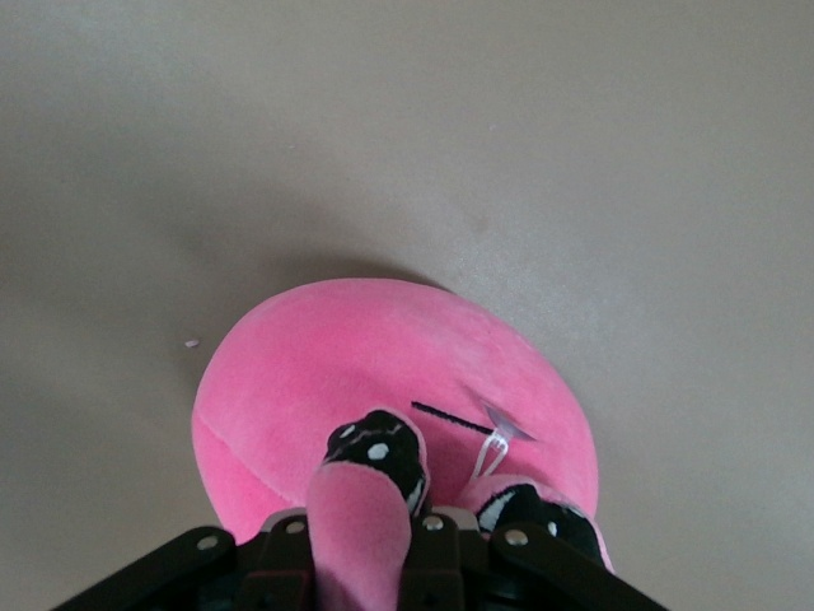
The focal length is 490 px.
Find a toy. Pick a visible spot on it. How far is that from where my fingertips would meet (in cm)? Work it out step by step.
Where the fingertips would meet: at (377, 486), depth: about 16.4 cm
Toy: at (397, 372), depth: about 17.3 cm
Ahead = object depth - fingertip depth = 17.3 - 16.4 = 0.9 cm
Right of the fingertips: about 0.6 cm
Down from the fingertips: about -3.7 cm
Straight-line distance = sqrt(ahead^2 + right^2 + down^2) = sqrt(0.9^2 + 0.6^2 + (-3.7)^2) = 3.9 cm
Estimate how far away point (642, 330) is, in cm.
28.6
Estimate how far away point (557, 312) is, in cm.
28.2
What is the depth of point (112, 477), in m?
0.285
